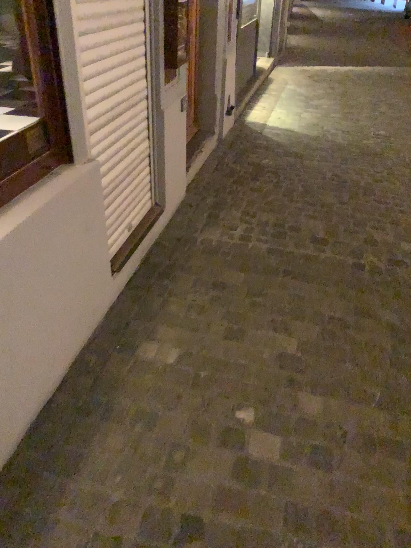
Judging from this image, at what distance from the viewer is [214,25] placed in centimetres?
357

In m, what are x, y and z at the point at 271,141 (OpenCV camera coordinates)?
(0.63, -1.19, 4.26)

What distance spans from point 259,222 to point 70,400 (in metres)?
1.66

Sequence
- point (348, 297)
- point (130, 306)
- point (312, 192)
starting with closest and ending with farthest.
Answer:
point (130, 306), point (348, 297), point (312, 192)

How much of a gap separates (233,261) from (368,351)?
0.84 m

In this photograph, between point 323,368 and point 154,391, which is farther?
point 323,368

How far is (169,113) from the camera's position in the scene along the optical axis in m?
2.54

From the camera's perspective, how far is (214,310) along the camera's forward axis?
80.9 inches

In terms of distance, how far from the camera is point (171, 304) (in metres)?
2.08

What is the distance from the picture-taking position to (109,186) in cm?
197

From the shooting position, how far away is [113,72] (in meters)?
1.85

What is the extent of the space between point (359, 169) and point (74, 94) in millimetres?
2841

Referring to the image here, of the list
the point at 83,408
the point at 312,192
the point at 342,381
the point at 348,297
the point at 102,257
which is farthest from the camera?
the point at 312,192

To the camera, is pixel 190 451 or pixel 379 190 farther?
pixel 379 190

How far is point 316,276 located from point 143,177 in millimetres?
1042

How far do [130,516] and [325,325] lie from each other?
1.14 m

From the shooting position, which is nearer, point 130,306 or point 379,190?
point 130,306

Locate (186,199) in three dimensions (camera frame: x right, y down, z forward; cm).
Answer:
(-12, -46, 303)

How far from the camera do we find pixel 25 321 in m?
1.35

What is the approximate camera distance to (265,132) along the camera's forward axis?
14.7 feet

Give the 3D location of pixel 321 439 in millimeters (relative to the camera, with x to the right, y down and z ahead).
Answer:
(388, 569, 1509)

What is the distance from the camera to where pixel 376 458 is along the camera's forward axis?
4.80 feet

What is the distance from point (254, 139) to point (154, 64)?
214 cm
